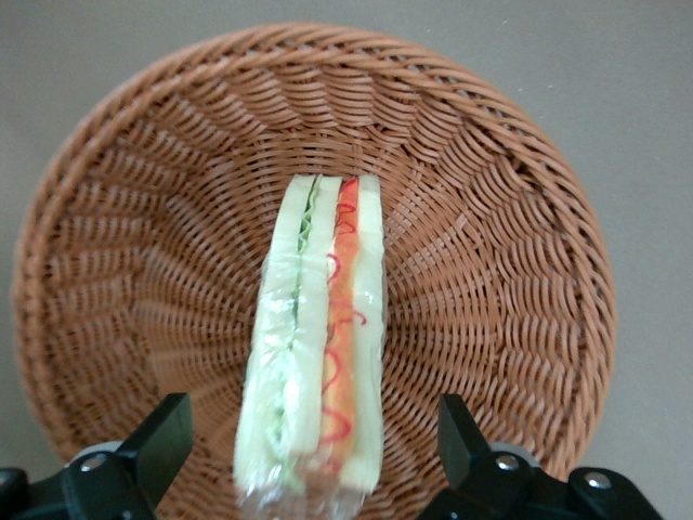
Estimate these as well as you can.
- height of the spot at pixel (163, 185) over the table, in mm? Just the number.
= 21
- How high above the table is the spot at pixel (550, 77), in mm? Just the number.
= 0
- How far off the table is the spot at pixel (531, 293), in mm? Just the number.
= 28
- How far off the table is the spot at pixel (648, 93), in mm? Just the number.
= 0
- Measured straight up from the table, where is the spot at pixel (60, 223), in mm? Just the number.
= 54
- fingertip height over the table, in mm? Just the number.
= 98
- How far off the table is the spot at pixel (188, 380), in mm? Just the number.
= 15
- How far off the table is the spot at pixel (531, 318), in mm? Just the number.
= 28
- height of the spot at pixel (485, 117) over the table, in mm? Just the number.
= 54
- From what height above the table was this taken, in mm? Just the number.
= 249
